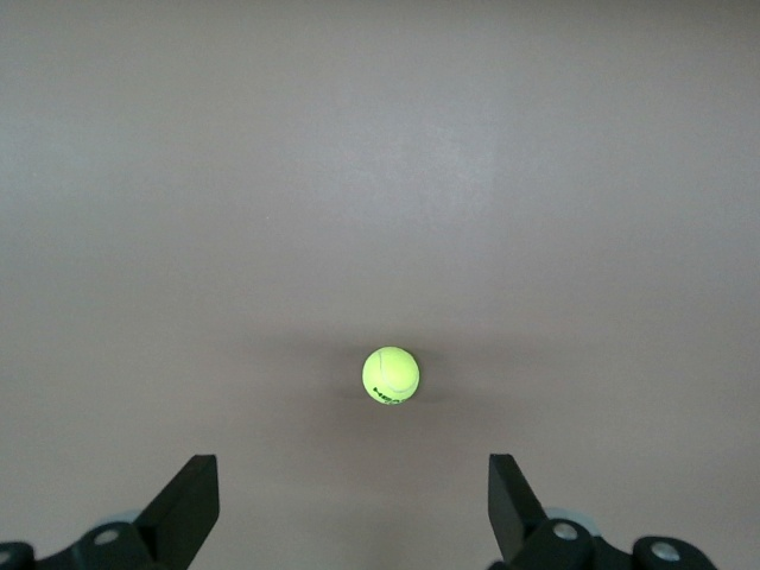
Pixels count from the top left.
Operator: lateral offset of the small fuzzy yellow-green tennis ball from the end effector's fingertips. [centimeters] Count right as positive.
Robot: +1.9
Operator: How far ahead of the fingertips, along the approach axis, is the small fuzzy yellow-green tennis ball, in centimeters?
Robot: 33.9
